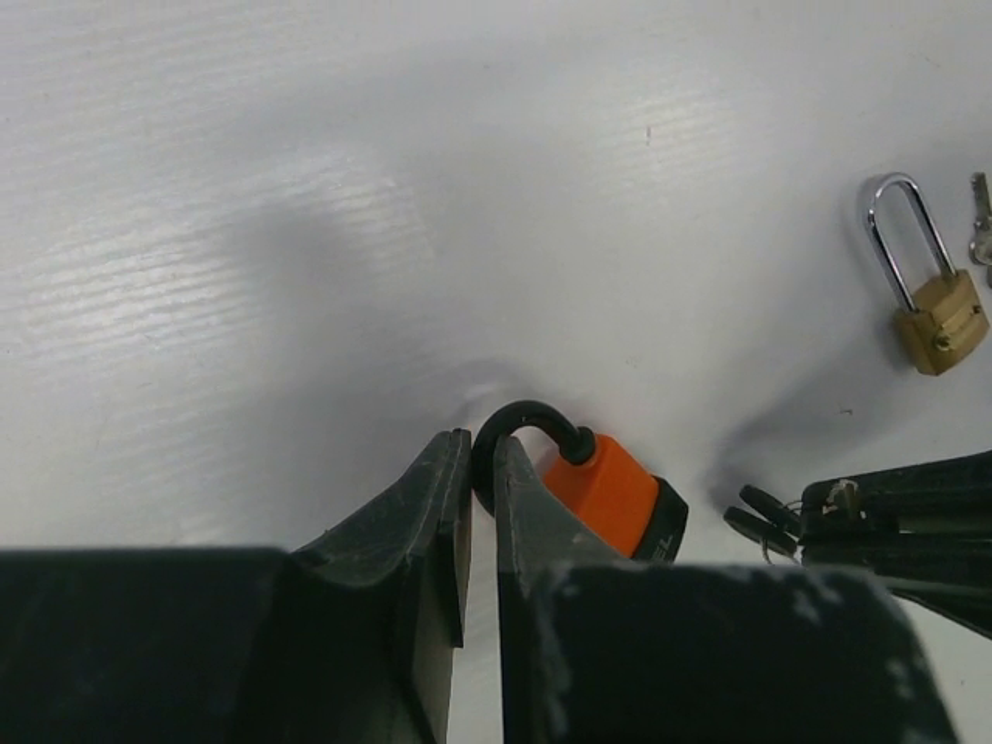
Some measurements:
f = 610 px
Query: Is the shackle at (x=896, y=179) inside 3 inches of the manipulator's finger tips?
Result: no
